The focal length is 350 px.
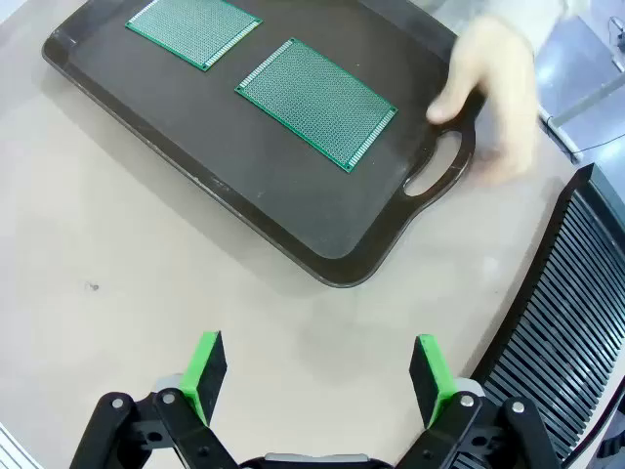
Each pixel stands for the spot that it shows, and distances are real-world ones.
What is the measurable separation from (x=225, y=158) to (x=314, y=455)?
0.25 m

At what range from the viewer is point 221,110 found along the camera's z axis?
274 millimetres

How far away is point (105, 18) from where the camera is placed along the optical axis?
0.879 feet

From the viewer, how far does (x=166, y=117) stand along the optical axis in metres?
0.27

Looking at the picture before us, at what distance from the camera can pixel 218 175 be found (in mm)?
266

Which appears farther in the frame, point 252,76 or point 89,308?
point 252,76

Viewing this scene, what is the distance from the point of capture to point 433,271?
0.926 ft

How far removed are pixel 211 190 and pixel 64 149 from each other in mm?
151

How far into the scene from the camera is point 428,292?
10.98 inches

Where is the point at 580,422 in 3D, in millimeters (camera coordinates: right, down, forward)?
(296, 197, 263)

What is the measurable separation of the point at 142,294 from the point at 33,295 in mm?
108

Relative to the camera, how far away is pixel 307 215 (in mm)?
272

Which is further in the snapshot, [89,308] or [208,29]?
[208,29]

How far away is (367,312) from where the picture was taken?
269 millimetres

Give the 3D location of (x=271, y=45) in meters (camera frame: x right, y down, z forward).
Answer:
(-0.037, -0.186, 0.292)

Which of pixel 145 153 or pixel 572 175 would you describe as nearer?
pixel 145 153

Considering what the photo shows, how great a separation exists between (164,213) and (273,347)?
0.437 ft

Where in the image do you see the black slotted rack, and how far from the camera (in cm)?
[561,332], 27.2 cm
